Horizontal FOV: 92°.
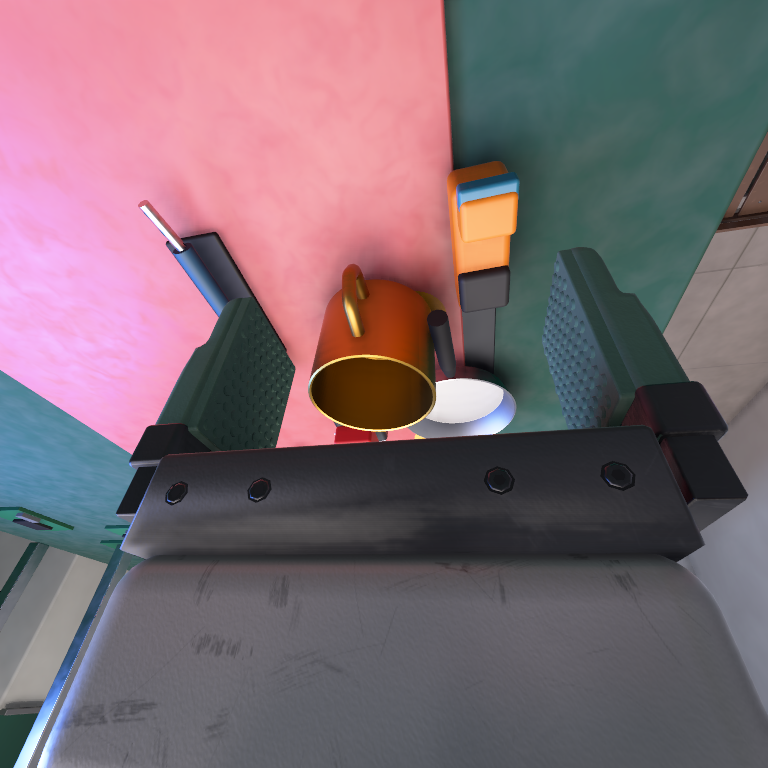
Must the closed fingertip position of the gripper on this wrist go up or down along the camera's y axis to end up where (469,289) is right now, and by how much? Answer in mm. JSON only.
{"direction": "up", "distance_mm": 68}

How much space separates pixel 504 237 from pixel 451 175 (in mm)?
69

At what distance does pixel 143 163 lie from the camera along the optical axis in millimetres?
332

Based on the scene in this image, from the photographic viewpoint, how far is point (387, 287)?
0.404 metres

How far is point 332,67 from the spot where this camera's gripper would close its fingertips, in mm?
259

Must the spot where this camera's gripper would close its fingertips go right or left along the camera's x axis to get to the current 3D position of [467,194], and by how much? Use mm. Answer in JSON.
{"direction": "right", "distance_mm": 54}

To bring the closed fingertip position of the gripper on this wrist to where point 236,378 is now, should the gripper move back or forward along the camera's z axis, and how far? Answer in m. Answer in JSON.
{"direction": "back", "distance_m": 0.019}

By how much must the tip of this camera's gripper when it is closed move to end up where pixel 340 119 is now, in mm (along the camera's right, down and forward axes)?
(-42, -190, 169)

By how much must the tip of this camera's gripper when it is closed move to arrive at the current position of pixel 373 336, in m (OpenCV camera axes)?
(-0.017, -0.023, 0.227)

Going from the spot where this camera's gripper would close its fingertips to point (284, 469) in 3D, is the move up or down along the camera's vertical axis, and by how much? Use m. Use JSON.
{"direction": "down", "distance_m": 0.039}

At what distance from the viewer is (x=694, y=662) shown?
1.68 inches

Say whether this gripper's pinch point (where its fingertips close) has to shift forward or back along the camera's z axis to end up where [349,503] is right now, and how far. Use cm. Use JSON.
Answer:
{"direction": "back", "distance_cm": 6.5}

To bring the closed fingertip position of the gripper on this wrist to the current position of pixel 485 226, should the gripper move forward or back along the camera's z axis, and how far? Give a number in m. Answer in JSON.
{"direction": "forward", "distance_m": 0.157}

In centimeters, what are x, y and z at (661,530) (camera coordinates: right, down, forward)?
(3.9, 2.1, 5.2)

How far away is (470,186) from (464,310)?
0.129 metres

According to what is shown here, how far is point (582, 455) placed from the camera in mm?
61

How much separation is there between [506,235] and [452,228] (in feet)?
0.180

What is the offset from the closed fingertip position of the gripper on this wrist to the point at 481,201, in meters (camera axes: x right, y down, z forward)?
(0.065, -0.111, 0.143)

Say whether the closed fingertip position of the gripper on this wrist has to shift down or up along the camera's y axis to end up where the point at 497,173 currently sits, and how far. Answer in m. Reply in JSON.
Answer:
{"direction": "up", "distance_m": 0.147}

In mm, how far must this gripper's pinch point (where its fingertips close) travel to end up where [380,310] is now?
257
